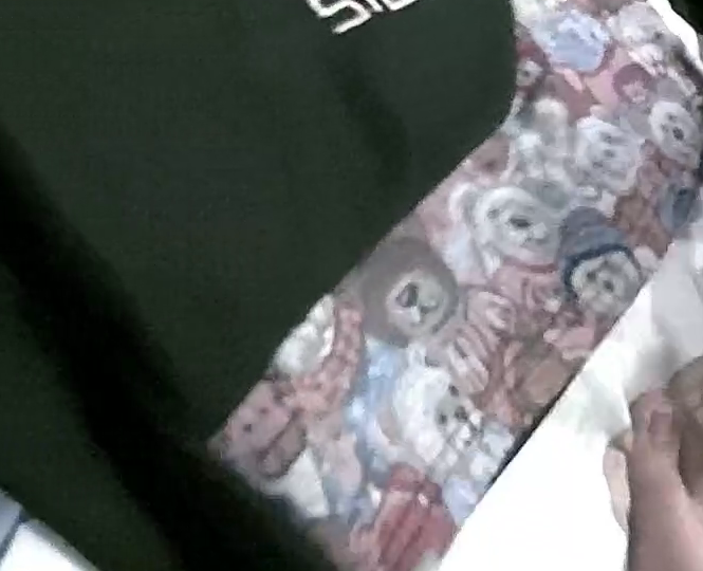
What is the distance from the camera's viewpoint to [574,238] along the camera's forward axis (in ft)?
0.860

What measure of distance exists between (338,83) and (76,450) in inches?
4.91

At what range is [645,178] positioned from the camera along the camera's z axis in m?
0.296

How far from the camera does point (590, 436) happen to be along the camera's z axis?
25.8 cm

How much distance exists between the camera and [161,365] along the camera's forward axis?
0.165 m

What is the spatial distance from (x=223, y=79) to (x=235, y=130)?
1.5cm

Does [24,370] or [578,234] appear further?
[578,234]

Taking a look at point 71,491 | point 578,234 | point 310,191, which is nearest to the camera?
point 71,491

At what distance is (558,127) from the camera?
0.279m

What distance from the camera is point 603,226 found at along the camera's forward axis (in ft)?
0.893

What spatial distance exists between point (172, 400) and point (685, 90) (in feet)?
0.908

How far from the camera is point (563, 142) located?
0.277m

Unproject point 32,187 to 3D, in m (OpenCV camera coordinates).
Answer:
(-0.067, -0.023, 0.158)

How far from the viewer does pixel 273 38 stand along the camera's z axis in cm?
21.2

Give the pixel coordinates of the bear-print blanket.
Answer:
(494, 247)

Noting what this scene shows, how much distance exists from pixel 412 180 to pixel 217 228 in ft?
0.231

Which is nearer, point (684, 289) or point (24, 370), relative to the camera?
point (24, 370)

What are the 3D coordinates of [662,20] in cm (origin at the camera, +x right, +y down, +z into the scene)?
(14.8, -13.4, 34.7)
